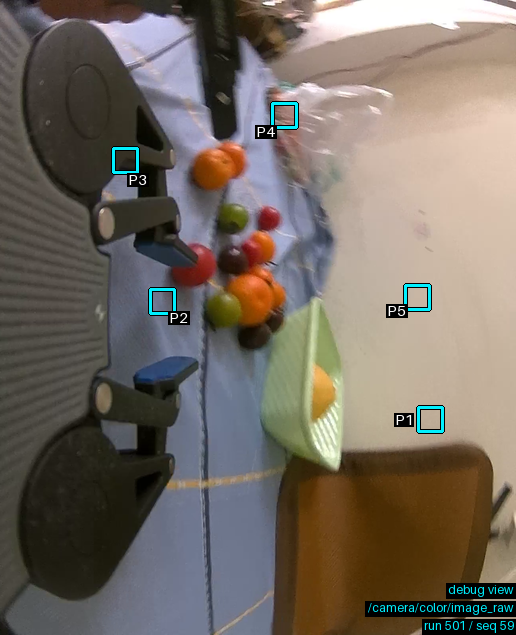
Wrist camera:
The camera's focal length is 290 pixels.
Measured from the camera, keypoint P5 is 41.5 cm away.
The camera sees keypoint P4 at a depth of 46.0 cm.
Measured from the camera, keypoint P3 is 6.2 cm away.
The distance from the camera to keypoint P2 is 18.5 cm.
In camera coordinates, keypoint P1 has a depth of 34.9 cm.
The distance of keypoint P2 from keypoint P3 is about 13.0 cm.
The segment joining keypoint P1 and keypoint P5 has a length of 18.6 cm.
